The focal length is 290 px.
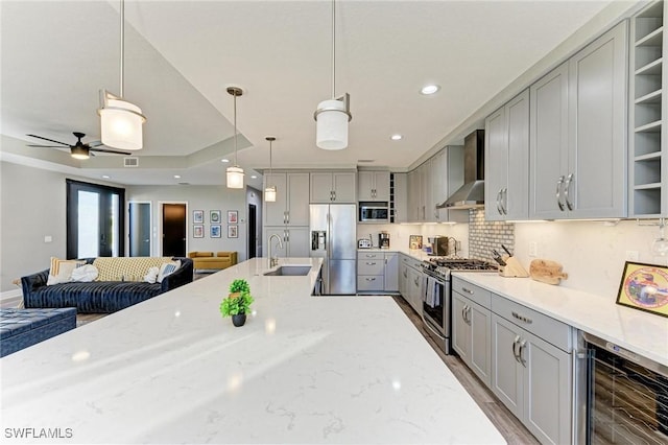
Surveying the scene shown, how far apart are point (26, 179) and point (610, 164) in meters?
8.22

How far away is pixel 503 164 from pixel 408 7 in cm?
159

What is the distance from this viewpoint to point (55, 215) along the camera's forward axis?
591 centimetres

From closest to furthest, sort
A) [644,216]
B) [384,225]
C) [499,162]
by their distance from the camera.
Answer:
[644,216] < [499,162] < [384,225]

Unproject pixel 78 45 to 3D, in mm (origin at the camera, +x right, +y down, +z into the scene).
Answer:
(-1854, -1285, 2084)

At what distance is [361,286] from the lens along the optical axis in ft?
17.4

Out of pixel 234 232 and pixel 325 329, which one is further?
pixel 234 232

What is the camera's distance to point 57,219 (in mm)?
5957

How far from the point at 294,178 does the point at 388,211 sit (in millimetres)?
1912

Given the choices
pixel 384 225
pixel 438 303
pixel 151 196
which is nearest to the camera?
pixel 438 303

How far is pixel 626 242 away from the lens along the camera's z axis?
1.75m

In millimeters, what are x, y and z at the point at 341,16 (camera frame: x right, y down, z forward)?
(41, -1070, 1488)

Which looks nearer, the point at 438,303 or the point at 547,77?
the point at 547,77

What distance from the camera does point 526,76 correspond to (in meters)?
2.06

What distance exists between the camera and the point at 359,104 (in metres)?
2.60

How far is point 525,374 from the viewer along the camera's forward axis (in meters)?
1.79

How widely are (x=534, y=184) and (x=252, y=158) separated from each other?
150 inches

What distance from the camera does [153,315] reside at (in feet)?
4.97

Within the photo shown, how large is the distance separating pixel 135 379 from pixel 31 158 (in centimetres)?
615

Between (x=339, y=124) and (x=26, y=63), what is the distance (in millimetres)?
2880

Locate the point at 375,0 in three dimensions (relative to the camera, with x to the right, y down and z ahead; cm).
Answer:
(20, -108, 139)

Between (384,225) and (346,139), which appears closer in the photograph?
(346,139)

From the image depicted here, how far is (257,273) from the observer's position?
9.50ft
